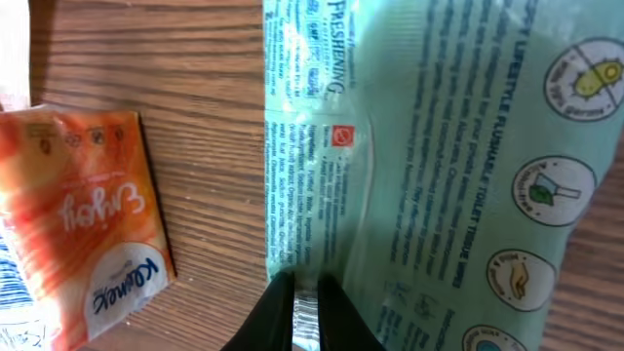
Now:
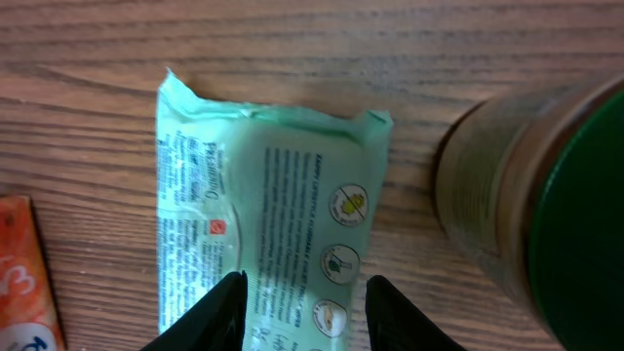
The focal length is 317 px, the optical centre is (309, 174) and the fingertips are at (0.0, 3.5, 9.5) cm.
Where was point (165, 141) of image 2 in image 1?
[274, 11]
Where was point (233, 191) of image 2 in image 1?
[368, 80]
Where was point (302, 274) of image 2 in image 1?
[473, 208]
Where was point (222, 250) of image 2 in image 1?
[348, 170]
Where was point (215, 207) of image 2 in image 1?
[341, 106]
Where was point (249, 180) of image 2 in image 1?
[395, 57]
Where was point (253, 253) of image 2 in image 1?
[393, 175]
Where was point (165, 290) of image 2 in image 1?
[274, 217]
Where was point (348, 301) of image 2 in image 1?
[562, 255]
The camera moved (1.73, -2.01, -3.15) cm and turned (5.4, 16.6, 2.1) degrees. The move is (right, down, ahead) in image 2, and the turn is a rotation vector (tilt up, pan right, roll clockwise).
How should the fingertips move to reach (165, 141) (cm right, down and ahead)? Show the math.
Same point in image 1: (274, 11)
Lens distortion: small
Without the rotation = (274, 11) rotated by (-5.4, -16.6, -2.1) degrees = (173, 39)
Parallax in y = 39 - 141 = -102 px
Pixels from centre = 39 - 174 = -135 px
Depth = (focal length * move down - pixels from centre * move ahead) / parallax = (317 * (-2.01) - (-135) * (-3.15)) / (-102) = (-637.17 - 425.25) / (-102) = -1062.42 / (-102) = 10.4 cm
Right of the camera = (x - centre x) * depth / focal length = (165 - 309) * 10.4 / 317 = -4.7 cm
Down from the camera = (y - centre y) * depth / focal length = (141 - 174) * 10.4 / 317 = -1.1 cm
Offset = (right, down, depth) - fingertips = (-4.7, -1.1, 10.4) - (0.0, 3.5, 9.5) = (-4.7, -4.6, 0.9) cm
Between the fingers? no
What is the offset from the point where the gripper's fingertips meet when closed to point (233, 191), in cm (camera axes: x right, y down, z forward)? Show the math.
Same point in image 1: (368, 80)
Lens distortion: small
Without the rotation = (368, 80) rotated by (-5.4, -16.6, -2.1) degrees = (272, 112)
Parallax in y = 112 - 191 = -79 px
Pixels from centre = 112 - 174 = -62 px
Depth = (focal length * move down - pixels from centre * move ahead) / parallax = (317 * (-2.01) - (-62) * (-3.15)) / (-79) = (-637.17 - 195.3) / (-79) = -832.47 / (-79) = 10.5 cm
Right of the camera = (x - centre x) * depth / focal length = (233 - 309) * 10.5 / 317 = -2.5 cm
Down from the camera = (y - centre y) * depth / focal length = (191 - 174) * 10.5 / 317 = 0.6 cm
Offset = (right, down, depth) - fingertips = (-2.5, 0.6, 10.5) - (0.0, 3.5, 9.5) = (-2.5, -2.9, 1.0) cm
Between the fingers? no
